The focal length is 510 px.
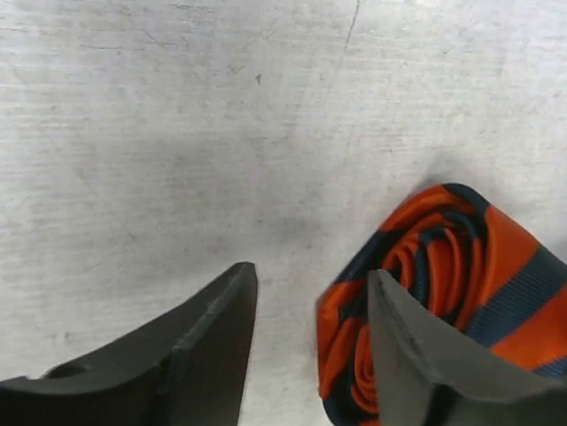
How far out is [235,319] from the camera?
11.8 cm

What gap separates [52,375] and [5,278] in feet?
0.33

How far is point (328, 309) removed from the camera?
0.657 feet

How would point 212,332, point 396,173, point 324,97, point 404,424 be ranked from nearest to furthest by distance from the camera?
point 404,424 < point 212,332 < point 324,97 < point 396,173

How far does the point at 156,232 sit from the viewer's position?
0.560ft

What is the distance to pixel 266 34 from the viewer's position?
6.29 inches

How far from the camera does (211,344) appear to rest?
0.317 feet

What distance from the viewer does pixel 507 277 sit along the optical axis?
161mm

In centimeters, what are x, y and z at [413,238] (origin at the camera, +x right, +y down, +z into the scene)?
(4.7, 0.9, 18.1)

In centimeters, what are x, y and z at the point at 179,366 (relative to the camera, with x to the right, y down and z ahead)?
(-1.6, 2.3, 7.9)

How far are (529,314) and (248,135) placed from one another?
0.11 meters

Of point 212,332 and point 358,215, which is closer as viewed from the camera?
point 212,332

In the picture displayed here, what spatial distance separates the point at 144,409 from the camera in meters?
0.06

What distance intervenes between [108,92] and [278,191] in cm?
6.3

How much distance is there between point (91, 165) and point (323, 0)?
0.289 feet

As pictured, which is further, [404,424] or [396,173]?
[396,173]

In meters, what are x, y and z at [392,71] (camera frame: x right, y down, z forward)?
(0.039, -0.051, 0.179)

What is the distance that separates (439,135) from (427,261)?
0.176 ft

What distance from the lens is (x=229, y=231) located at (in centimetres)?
17.9

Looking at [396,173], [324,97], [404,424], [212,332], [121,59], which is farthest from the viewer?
[396,173]

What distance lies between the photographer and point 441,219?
0.18m

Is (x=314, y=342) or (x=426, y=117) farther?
(x=314, y=342)

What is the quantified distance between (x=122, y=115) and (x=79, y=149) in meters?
0.02
